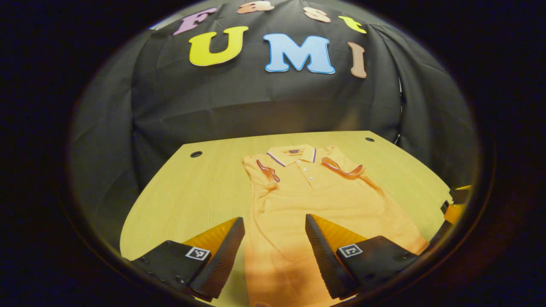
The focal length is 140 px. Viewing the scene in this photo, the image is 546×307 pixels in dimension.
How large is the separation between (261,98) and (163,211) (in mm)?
678

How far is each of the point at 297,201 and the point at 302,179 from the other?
9.5cm

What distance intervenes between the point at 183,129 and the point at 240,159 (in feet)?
1.542

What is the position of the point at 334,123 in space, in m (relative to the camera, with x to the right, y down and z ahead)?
(0.373, -0.232, 0.750)

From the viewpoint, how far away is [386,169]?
0.396 meters

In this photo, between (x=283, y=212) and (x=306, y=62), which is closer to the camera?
(x=283, y=212)

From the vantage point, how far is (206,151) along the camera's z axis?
0.588 metres

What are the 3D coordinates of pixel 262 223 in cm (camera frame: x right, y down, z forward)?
(-2.3, 16.1, 25.9)

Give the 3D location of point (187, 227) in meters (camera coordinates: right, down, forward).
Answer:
(-0.201, 0.190, 0.234)

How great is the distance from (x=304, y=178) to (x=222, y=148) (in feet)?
1.358

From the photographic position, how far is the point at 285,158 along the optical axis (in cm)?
48.7

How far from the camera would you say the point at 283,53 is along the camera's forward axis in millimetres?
502

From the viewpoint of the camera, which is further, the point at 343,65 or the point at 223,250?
the point at 343,65

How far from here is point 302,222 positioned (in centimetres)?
25.8

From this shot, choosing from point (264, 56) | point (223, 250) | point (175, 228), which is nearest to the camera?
point (223, 250)

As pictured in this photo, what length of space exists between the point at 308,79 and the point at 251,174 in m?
0.599

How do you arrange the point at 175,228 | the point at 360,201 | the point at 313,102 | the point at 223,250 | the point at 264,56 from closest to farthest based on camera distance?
the point at 223,250 < the point at 175,228 < the point at 360,201 < the point at 264,56 < the point at 313,102

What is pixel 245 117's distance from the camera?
2.218 ft

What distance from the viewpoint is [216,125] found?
0.682 metres

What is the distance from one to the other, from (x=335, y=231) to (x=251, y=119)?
684 millimetres

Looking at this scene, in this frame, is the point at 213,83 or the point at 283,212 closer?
the point at 283,212

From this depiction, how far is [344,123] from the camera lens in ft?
2.488

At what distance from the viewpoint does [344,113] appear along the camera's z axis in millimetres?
716
